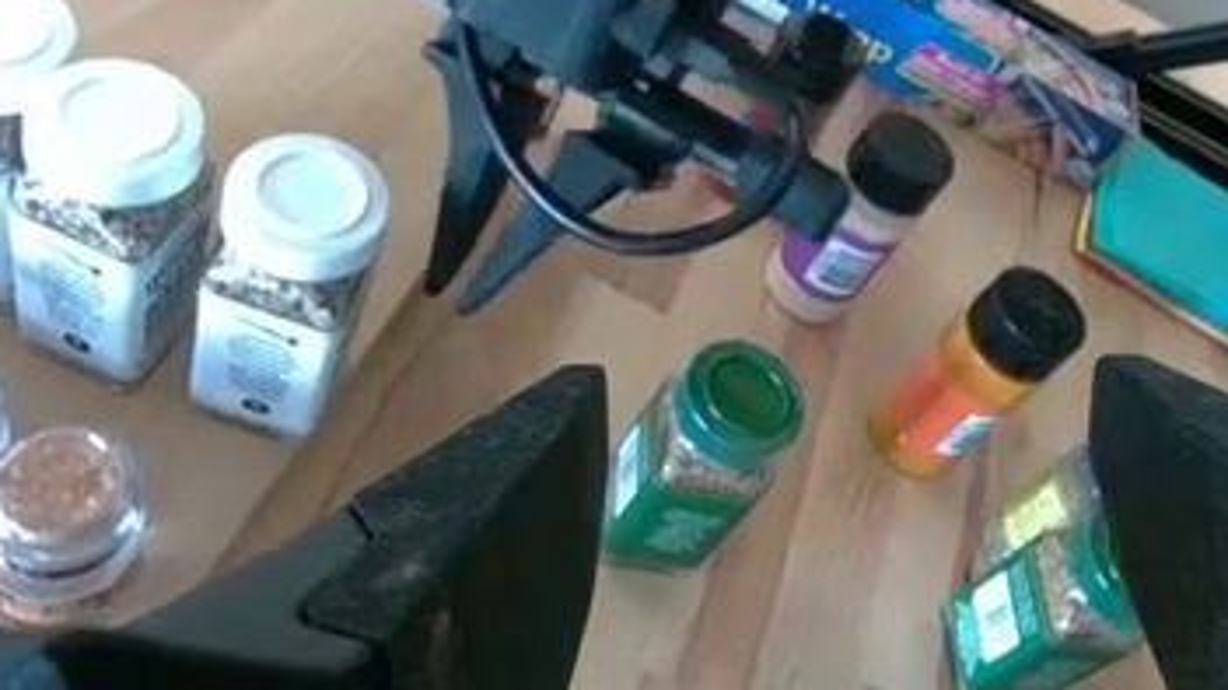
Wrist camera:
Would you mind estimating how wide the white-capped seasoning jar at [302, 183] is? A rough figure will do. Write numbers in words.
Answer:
Four centimetres.
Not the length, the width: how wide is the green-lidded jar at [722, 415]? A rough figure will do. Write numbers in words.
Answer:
Five centimetres.
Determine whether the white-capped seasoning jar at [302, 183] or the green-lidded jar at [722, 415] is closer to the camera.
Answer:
The white-capped seasoning jar.
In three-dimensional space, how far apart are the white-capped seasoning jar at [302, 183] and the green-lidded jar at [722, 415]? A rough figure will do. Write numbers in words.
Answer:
Fifteen centimetres.
